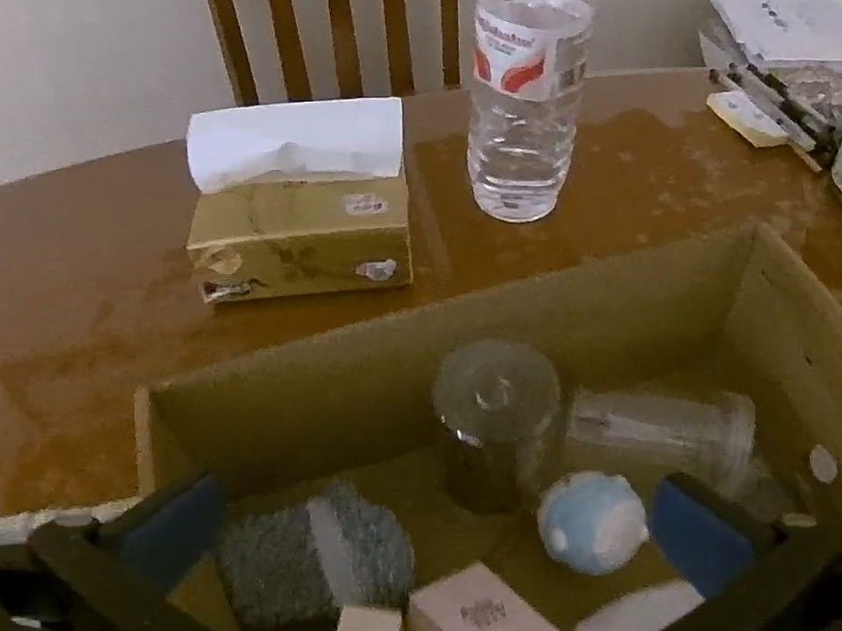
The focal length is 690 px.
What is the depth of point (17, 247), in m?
0.468
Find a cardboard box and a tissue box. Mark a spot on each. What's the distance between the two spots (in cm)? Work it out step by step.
Cardboard box: pixel (718, 310), depth ≈ 33.3 cm
Tissue box: pixel (268, 236), depth ≈ 37.9 cm
Offset in the image plane ≈ 24.3 cm
Depth offset = 37.9 - 33.3 = 4.6 cm
Distance = sqrt(offset in the image plane^2 + depth offset^2) = sqrt(24.3^2 + 4.6^2) = 24.7 cm
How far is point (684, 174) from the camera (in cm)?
48.7
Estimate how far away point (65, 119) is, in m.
0.986
